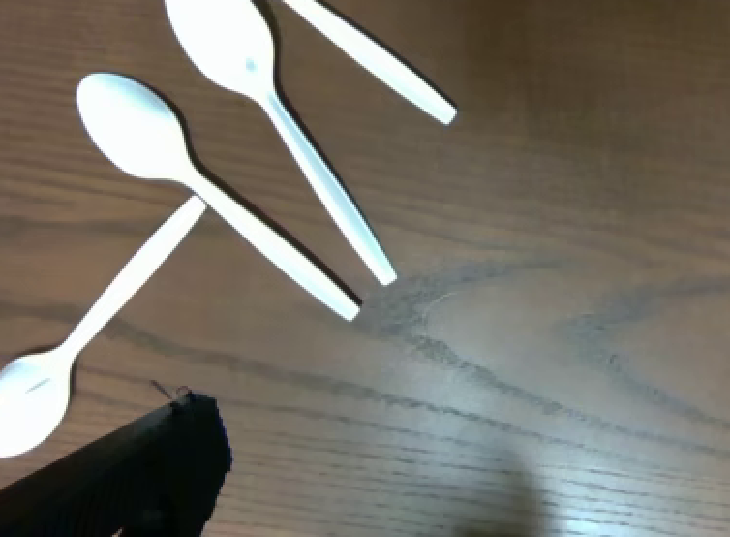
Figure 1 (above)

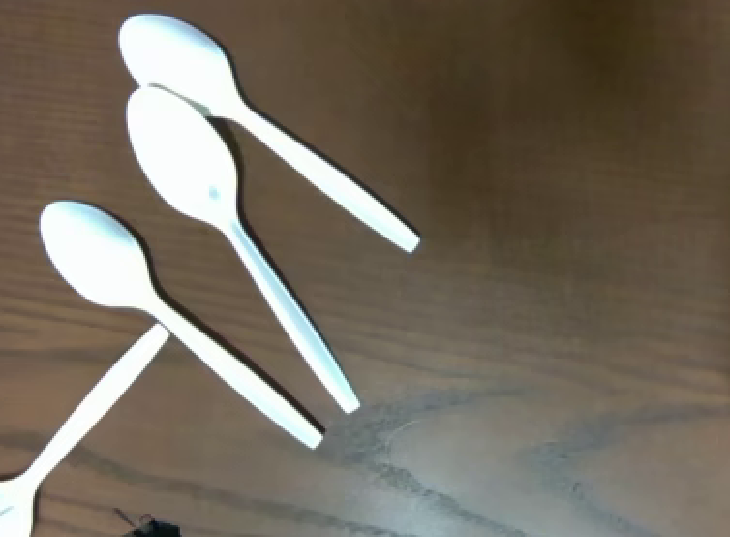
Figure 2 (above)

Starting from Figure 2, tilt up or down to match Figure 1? Down.
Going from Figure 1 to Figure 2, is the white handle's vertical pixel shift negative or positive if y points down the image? Positive.
